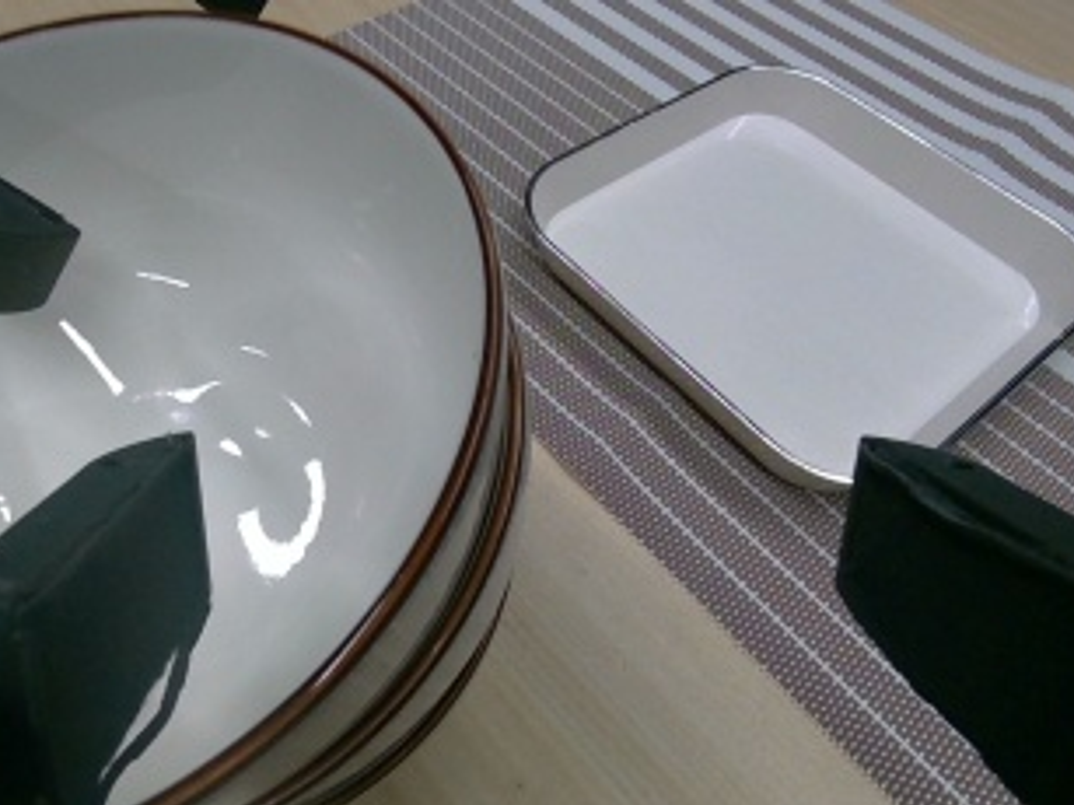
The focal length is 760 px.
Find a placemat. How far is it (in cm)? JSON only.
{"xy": [533, 71], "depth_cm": 32.3}
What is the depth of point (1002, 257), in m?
0.269
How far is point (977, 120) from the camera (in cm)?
31.9
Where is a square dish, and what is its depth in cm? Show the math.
Location: (830, 281)
Edge pixels: (655, 109), (982, 410)
Span in the image = sqrt((982 - 655)^2 + (410 - 109)^2) = 444 px
Actual span: about 15.3 cm
Depth = focal length * actual span / span in the image = 760 * 15.3 / 444 = 26.2 cm
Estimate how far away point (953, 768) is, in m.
0.181
